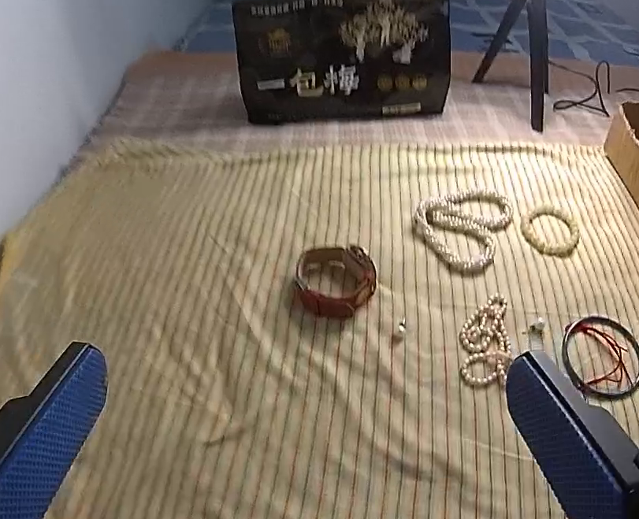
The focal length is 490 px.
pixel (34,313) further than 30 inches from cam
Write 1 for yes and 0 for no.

0

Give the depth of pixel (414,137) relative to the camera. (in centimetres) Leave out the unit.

51.3

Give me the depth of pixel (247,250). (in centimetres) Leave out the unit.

39.2

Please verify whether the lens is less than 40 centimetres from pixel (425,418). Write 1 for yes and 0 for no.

1

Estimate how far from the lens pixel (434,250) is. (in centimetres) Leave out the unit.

39.5

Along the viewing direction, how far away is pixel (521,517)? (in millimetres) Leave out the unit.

243

